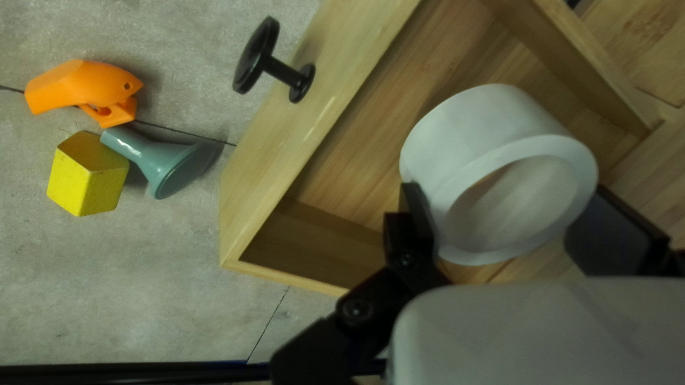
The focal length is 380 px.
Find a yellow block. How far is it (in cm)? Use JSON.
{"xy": [81, 178], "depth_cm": 23.5}
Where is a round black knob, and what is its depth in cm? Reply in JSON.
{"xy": [257, 57], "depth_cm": 13.2}
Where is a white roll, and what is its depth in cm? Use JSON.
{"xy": [467, 154], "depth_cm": 13.3}
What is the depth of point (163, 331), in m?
0.411
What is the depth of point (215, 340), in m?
0.447
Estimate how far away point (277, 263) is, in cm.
17.6
